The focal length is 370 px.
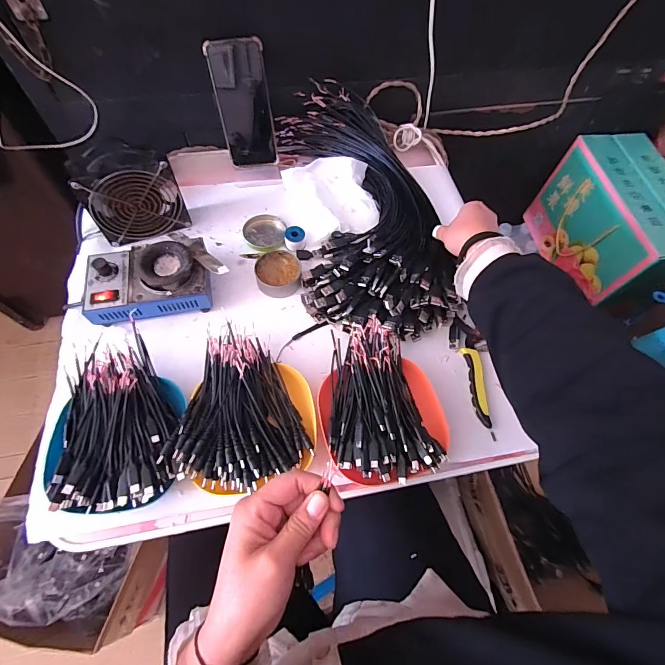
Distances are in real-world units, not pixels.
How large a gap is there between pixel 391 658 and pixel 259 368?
0.282m

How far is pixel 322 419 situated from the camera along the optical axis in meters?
0.413

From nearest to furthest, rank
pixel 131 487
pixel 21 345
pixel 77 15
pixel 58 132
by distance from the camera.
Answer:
1. pixel 131 487
2. pixel 77 15
3. pixel 58 132
4. pixel 21 345

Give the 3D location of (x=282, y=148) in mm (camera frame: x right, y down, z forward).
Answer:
(-87, -323, 651)

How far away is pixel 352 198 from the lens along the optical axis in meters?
0.584

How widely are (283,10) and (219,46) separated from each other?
7.74 inches

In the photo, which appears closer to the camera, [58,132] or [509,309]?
[509,309]

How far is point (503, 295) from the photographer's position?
0.367 m

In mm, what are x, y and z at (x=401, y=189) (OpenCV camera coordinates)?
(106, -219, 568)

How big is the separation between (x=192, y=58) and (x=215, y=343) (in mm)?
473

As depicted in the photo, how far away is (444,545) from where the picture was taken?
47.6cm

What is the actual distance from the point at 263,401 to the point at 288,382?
0.039 m

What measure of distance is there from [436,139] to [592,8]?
280 mm

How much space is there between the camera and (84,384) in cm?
40.6

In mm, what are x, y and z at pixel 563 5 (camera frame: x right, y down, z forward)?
(361, -512, 580)

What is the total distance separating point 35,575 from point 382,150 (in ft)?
2.833

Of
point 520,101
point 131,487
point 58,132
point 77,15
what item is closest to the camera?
point 131,487

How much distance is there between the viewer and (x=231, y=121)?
56.7 centimetres

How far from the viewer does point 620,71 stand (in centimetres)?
67.6

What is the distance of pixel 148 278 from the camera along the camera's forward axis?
45.9 centimetres

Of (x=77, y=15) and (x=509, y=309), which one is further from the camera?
(x=77, y=15)

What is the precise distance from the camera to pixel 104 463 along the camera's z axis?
0.371m
